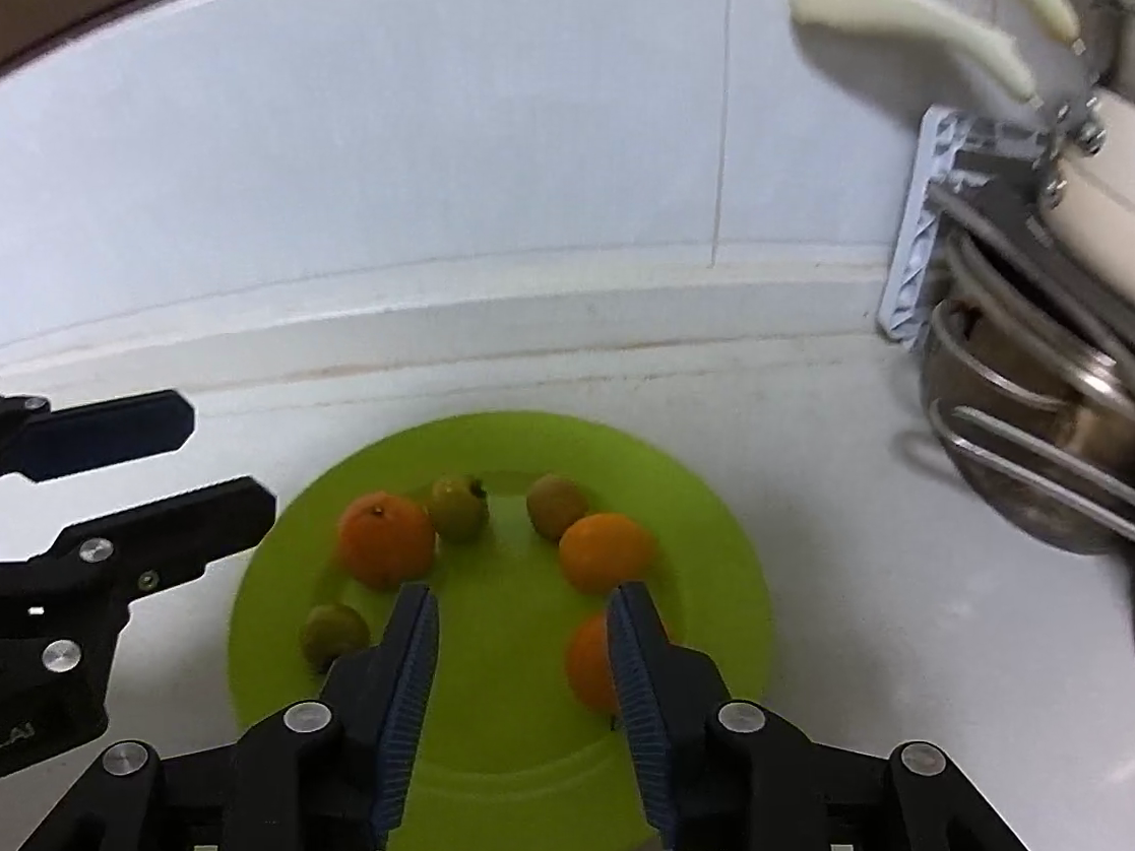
**How broad is the small orange near (x=386, y=536)? Tell me briefly.**
The true width of the small orange near (x=386, y=536) is 0.041 m.

**How far off is the green plate from whoever took this picture? Tell me briefly.**
Measured from the camera, the green plate is 0.195 m away.

